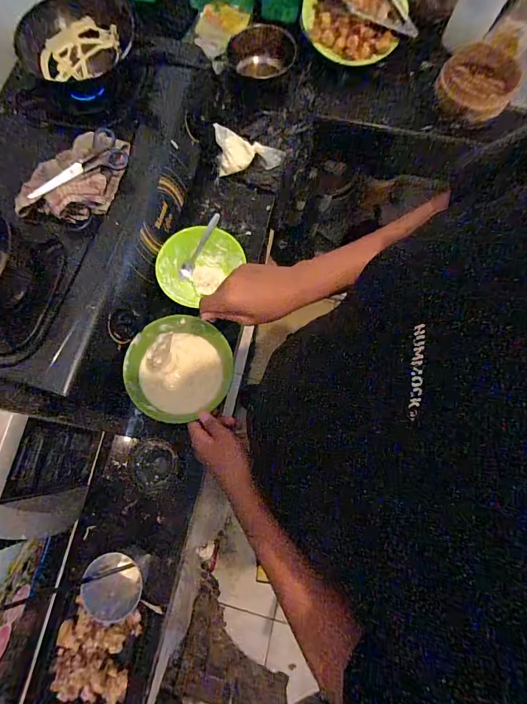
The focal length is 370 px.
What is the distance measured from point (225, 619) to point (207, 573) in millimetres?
162

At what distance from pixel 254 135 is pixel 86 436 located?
0.66 meters

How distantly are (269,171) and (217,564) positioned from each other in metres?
1.22

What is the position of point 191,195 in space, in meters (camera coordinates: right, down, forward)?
(-0.155, -0.308, 0.727)

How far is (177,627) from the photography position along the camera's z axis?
101.0 cm

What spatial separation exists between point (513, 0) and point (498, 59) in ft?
0.35

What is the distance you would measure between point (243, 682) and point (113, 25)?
1.76 metres

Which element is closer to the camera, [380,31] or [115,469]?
[115,469]

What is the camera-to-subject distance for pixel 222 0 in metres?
0.84

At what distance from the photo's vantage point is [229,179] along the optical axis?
0.75 meters

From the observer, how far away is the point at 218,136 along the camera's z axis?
0.71 m

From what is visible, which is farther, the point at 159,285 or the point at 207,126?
the point at 207,126

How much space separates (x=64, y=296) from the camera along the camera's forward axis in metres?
0.55

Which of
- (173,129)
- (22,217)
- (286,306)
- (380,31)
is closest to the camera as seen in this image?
(286,306)

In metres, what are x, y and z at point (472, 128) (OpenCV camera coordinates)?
(0.409, -0.452, 0.826)

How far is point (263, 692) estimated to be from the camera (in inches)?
46.30

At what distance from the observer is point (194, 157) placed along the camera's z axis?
71.4cm

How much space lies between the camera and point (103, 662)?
0.49 m

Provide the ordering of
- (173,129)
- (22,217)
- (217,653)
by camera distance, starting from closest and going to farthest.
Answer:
(22,217)
(173,129)
(217,653)

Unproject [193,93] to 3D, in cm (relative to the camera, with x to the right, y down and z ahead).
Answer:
(-14.1, -47.9, 68.7)

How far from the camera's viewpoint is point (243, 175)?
29.65 inches

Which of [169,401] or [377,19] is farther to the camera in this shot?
[377,19]

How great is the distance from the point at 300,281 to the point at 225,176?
39.4 centimetres
